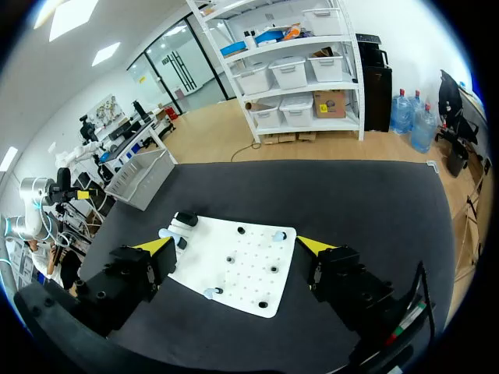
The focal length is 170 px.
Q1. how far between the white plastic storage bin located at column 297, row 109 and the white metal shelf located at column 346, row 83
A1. Approx. 52.7 cm.

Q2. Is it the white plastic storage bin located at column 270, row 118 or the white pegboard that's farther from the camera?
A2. The white plastic storage bin.

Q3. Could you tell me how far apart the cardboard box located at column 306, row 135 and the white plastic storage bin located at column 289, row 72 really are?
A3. Approx. 69.6 cm.

